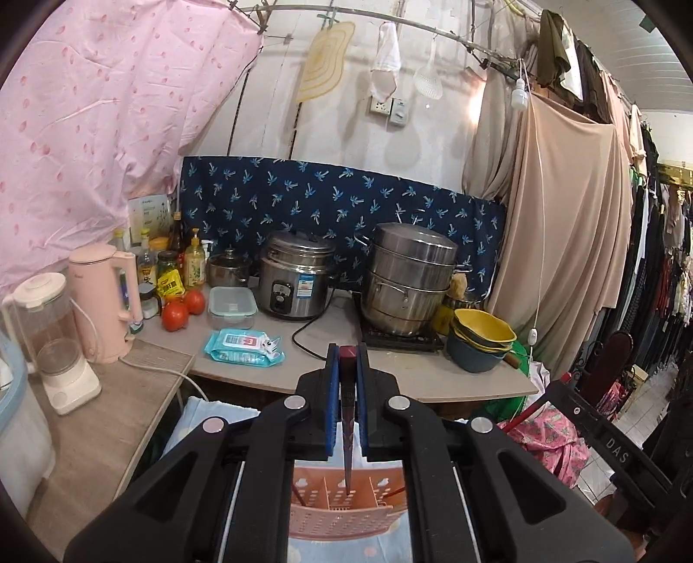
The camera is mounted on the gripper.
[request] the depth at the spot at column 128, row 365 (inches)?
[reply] Estimated at 16.7 inches.
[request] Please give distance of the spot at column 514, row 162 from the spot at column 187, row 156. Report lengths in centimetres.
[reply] That's roughly 143.5 centimetres.
